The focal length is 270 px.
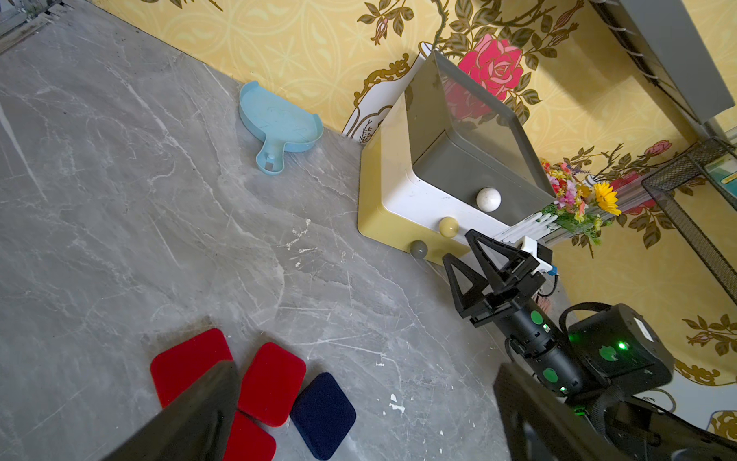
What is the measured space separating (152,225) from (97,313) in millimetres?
92

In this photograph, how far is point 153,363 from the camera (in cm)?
23.0

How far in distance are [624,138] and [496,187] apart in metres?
0.495

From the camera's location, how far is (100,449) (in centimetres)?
20.7

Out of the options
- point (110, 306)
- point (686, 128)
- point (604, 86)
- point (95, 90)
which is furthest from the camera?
point (686, 128)

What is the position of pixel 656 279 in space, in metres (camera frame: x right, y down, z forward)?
(0.684, 0.108, 0.666)

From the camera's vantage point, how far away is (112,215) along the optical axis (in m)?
0.276

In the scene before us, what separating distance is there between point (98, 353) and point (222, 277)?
112 millimetres

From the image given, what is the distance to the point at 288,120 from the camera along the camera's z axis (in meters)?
0.476

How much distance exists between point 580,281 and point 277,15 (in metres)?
0.952

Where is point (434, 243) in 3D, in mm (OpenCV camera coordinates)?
(111, 20, 462)

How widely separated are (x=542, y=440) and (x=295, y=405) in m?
0.258

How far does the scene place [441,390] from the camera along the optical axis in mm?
396

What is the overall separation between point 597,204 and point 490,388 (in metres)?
0.445

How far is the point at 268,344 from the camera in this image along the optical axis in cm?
28.5

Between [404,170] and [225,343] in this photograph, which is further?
[404,170]

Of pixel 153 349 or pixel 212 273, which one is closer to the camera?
pixel 153 349

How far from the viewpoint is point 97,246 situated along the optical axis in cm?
25.9

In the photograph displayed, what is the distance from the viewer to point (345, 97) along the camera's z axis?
20.44 inches

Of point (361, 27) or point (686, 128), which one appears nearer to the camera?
point (361, 27)

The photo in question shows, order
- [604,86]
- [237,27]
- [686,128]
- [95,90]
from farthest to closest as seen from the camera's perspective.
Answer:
[686,128], [604,86], [237,27], [95,90]

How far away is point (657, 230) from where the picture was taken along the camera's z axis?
0.683 m

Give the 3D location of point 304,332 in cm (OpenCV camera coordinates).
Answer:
(-7.7, 11.5, 32.9)
